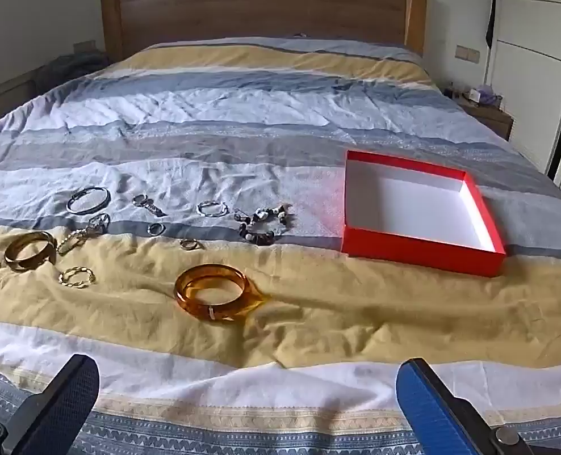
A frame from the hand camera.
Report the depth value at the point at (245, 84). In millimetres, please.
1109mm or so.
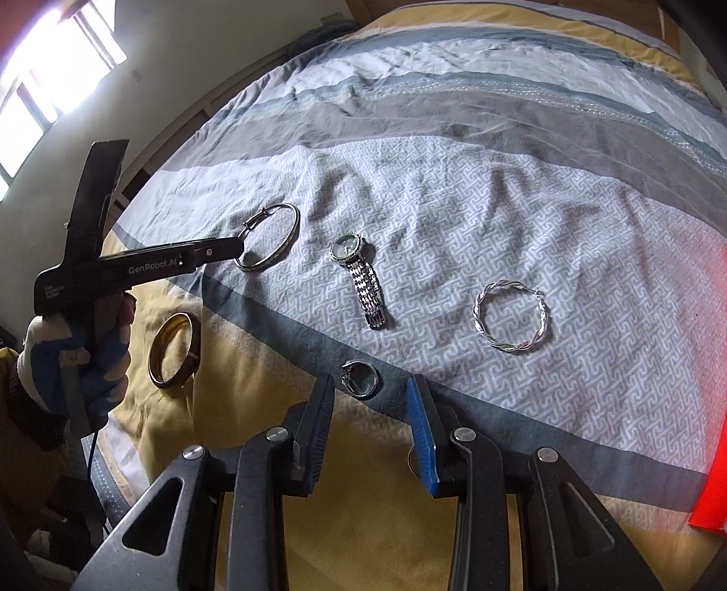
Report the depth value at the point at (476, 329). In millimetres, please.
132mm or so.
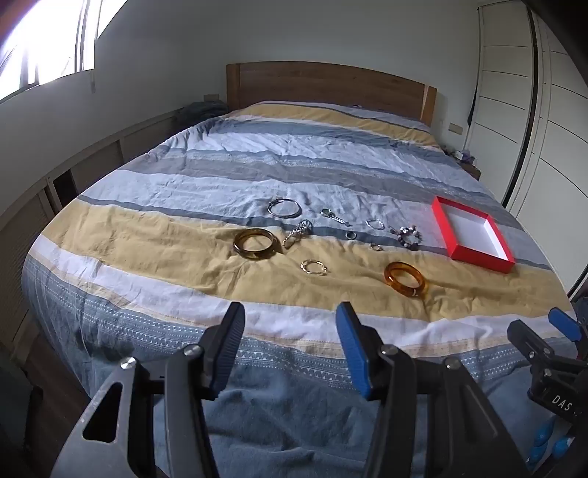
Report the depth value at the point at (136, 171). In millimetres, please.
619mm or so.
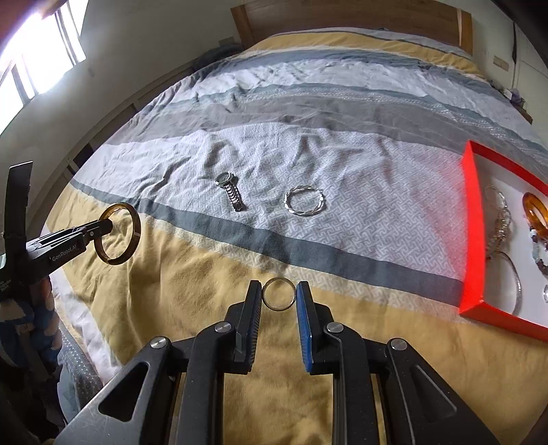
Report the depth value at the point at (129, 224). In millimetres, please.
263mm or so.
